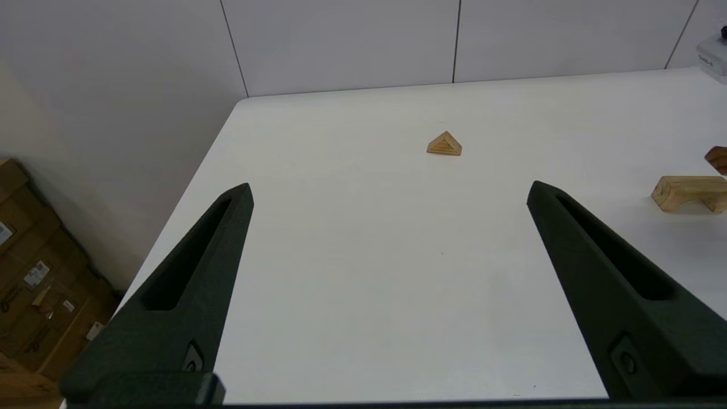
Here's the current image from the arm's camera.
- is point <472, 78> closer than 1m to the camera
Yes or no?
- yes
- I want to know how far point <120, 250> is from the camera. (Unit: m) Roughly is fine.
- roughly 1.08m
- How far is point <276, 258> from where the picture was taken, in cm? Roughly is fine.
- roughly 39cm
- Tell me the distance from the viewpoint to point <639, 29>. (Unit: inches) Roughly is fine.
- roughly 26in
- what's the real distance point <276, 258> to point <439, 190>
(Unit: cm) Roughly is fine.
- roughly 21cm
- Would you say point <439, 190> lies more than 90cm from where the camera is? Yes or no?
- no
